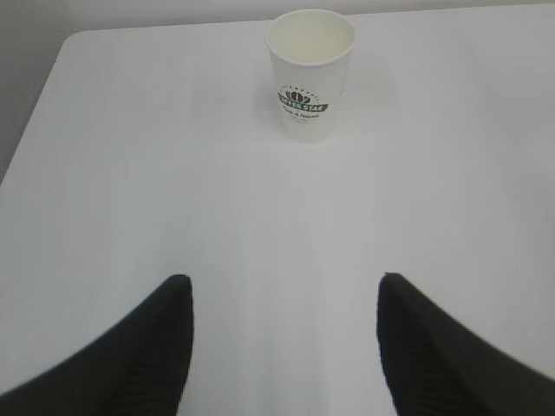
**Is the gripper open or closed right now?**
The gripper is open, with a wide gap between its two fingers.

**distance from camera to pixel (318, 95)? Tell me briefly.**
The distance between the lens and pixel (318, 95) is 410 mm.

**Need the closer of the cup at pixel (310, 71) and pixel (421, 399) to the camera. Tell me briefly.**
Of pixel (421, 399) and the cup at pixel (310, 71), the one nearer the lens is pixel (421, 399).

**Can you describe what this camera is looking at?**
A white paper cup with a dark printed logo stands near the far edge of a plain, pale table. The rest of the tabletop is empty. Two dark gripper fingers reach in from the bottom of the view.

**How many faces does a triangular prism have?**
Five faces.

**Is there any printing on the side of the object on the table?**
Yes, there is a dark logo with some lettering on it.

